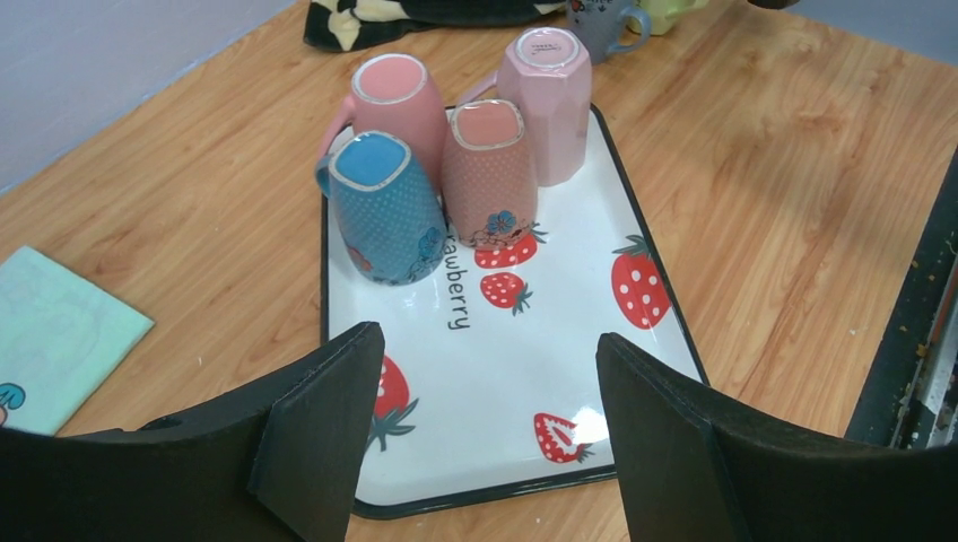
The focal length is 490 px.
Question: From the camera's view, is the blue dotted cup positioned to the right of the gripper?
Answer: No

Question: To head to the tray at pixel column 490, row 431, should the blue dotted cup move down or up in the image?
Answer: Down

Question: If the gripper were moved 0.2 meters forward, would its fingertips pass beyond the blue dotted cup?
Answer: Yes

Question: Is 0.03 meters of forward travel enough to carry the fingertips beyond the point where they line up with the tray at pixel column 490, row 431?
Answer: No

